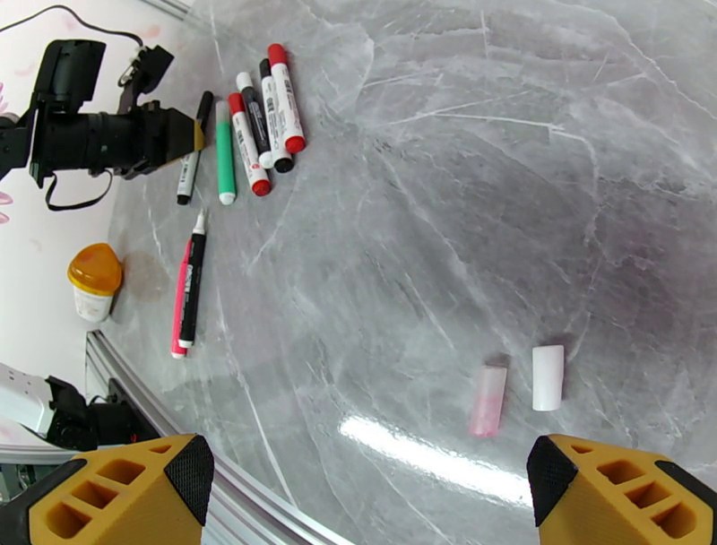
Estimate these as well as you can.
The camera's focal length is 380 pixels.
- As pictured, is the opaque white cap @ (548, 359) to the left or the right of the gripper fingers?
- Right
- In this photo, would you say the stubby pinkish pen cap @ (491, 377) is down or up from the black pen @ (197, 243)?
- Down
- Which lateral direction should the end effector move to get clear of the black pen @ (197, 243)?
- Right
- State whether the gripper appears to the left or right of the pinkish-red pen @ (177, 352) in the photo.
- Right
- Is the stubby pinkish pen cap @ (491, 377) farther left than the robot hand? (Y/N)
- N
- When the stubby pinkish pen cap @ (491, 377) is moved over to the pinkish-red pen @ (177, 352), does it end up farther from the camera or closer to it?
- Farther
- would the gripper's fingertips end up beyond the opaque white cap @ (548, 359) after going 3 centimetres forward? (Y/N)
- N
